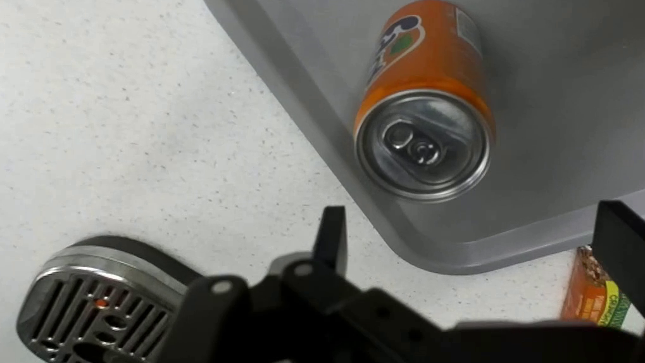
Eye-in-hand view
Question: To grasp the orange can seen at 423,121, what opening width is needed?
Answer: Something like 4.6 centimetres.

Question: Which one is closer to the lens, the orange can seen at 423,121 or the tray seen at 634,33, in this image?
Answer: Closer: the orange can

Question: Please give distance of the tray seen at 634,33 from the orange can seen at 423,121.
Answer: I get 15.2 centimetres.

